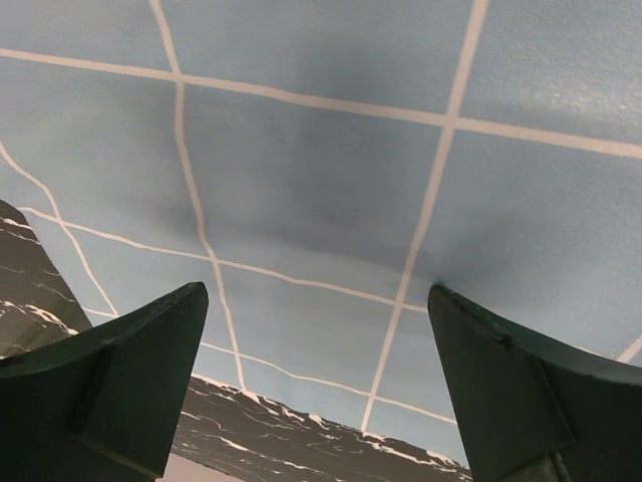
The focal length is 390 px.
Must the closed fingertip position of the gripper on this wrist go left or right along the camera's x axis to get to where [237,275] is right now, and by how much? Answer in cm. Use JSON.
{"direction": "left", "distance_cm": 3.7}

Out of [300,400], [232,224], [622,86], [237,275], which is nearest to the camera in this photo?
[622,86]

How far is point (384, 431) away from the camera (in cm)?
24.4

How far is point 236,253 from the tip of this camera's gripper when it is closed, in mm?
44

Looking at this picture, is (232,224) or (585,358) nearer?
(585,358)

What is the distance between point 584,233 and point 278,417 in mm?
236

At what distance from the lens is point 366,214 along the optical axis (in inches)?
5.30

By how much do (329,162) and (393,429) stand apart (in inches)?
7.24

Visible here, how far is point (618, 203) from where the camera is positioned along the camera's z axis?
0.348 feet

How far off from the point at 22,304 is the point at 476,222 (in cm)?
32.0

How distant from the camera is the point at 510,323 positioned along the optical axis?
0.342 feet

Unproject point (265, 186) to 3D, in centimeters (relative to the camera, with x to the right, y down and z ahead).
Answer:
(-2.0, -2.1, 13.9)

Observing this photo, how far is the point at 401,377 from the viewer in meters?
0.196

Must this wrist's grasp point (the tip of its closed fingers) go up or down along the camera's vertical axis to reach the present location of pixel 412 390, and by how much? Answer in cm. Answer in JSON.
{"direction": "down", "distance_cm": 5.6}

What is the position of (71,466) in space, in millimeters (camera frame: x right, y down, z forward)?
(-47, 42, 73)

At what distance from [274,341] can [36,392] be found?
0.154 metres

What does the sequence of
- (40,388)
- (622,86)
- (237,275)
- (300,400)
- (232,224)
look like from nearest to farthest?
1. (40,388)
2. (622,86)
3. (232,224)
4. (237,275)
5. (300,400)

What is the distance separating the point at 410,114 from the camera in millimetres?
107

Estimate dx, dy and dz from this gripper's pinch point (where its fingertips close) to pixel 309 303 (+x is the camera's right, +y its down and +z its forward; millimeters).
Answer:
(-4, 8, 29)

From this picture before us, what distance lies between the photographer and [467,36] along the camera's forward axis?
91 millimetres

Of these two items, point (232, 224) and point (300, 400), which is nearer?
point (232, 224)

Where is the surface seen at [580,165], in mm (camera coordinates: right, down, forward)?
(68, -21, 102)

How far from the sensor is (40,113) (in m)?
0.149

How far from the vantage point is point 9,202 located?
199 millimetres

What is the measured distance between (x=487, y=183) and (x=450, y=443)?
17.8 cm

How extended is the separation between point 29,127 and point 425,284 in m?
0.169

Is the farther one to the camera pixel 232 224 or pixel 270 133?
pixel 232 224
